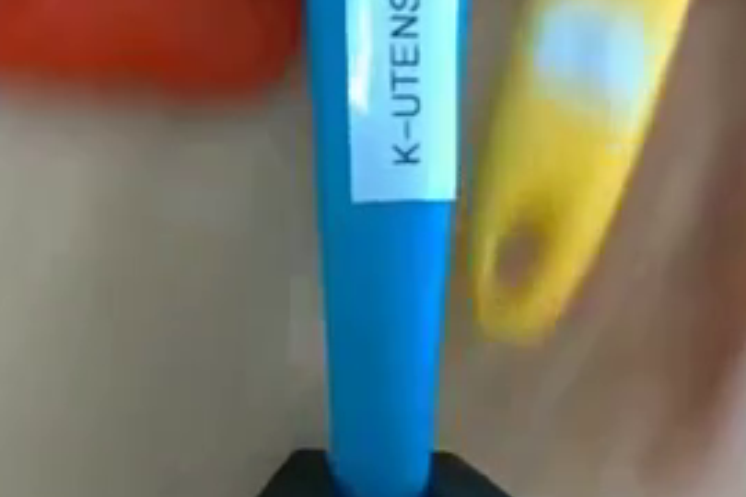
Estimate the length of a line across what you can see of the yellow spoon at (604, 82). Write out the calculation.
Real span ~ 1.5 cm
Opposite edges: (515, 56), (655, 97)
Span in the image = sqrt((655 - 515)**2 + (97 - 56)**2) = 146 px
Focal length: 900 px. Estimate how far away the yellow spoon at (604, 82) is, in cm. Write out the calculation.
Depth = focal length * real span / span in the image = 900 * 1.5 / 146 = 9.2 cm
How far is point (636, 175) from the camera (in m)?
0.118
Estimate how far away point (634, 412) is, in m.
0.124
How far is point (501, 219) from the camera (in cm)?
9.4
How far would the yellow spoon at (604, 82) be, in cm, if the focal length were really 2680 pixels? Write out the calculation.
Depth = focal length * real span / span in the image = 2680 * 1.5 / 146 = 27.5 cm
